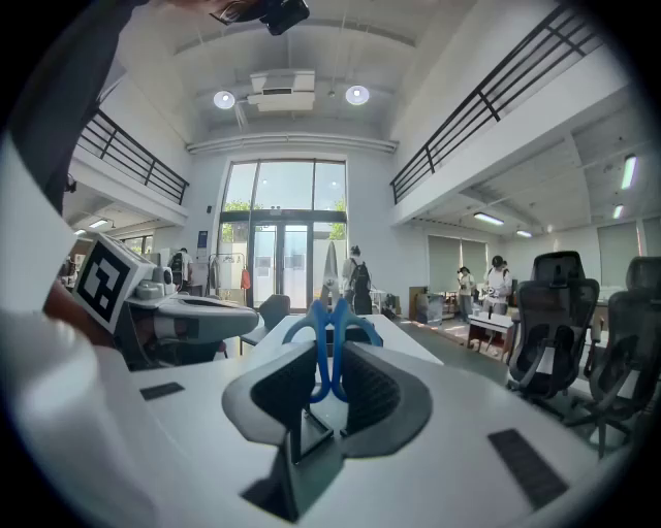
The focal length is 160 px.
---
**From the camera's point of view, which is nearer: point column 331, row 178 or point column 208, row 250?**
point column 208, row 250

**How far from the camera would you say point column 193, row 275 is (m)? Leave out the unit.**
3.41

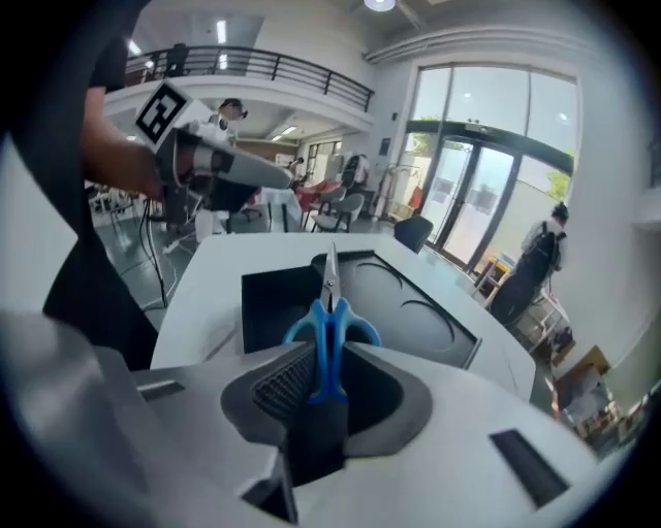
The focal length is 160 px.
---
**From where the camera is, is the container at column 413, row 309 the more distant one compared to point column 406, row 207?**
no

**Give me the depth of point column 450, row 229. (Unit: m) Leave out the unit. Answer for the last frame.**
2.83

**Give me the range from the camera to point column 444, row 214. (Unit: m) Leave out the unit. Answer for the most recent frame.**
2.88

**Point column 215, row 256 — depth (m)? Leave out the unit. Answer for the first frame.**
3.67

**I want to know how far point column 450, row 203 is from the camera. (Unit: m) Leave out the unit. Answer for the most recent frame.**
2.73

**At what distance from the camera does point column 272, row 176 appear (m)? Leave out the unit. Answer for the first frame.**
4.19

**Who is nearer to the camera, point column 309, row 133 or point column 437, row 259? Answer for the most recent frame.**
point column 437, row 259

